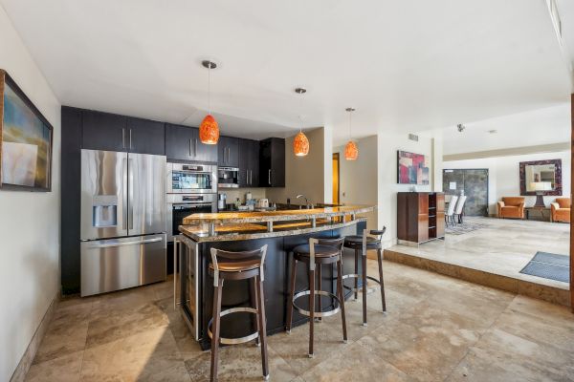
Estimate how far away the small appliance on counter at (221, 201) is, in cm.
477.0
